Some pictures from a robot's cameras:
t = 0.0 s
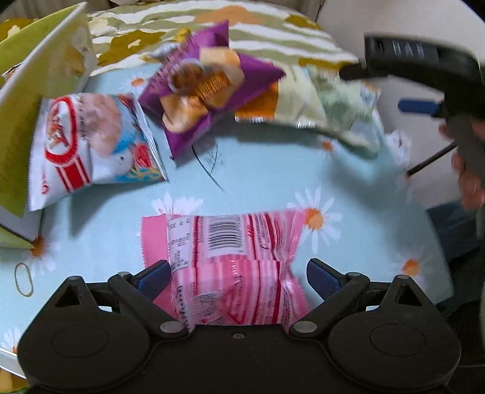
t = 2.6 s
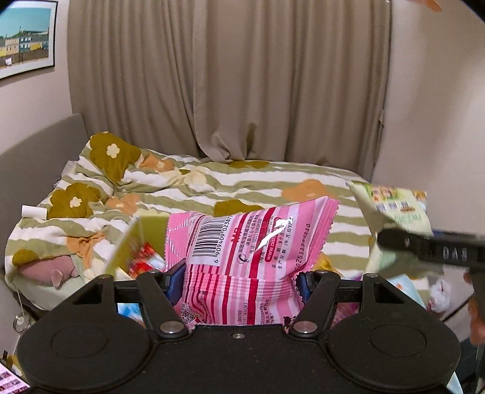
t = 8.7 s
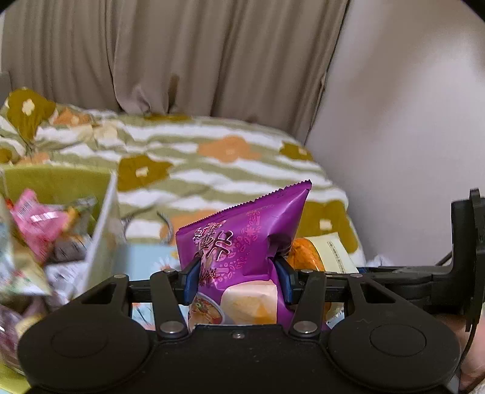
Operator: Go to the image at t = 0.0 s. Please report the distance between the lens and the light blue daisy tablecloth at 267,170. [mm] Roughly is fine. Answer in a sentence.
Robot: It's 219 mm away.
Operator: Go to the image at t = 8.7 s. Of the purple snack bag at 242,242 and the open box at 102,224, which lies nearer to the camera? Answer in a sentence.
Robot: The purple snack bag is closer to the camera.
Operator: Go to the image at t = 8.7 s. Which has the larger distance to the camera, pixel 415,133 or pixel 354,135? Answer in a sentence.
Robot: The more distant is pixel 354,135.
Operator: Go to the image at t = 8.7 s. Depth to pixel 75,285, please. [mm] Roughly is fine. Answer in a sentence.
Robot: The camera is 205 mm from pixel 75,285.
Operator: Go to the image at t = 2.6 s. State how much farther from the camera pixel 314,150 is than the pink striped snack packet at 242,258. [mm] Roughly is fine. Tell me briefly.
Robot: 1290 mm farther.
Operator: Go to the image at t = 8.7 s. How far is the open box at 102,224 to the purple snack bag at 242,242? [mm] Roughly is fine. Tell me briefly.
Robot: About 180 mm, straight-line.
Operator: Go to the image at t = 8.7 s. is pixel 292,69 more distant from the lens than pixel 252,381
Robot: yes
